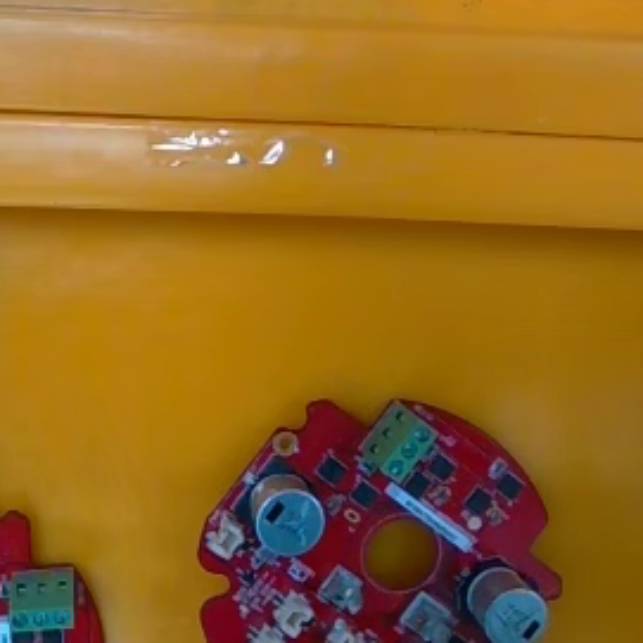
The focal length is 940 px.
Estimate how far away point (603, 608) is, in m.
0.253
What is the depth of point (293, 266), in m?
0.224
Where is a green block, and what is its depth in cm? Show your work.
Location: (36, 596)
Edges: (11, 603), (75, 597)
Apparent span = sqrt((75 - 11)^2 + (603 - 597)^2) = 64 px
True span ≈ 1.6 cm
Distance from the camera = focal length * true span / apparent span = 940 * 1.6 / 64 = 23.5 cm
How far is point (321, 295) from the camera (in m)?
0.226
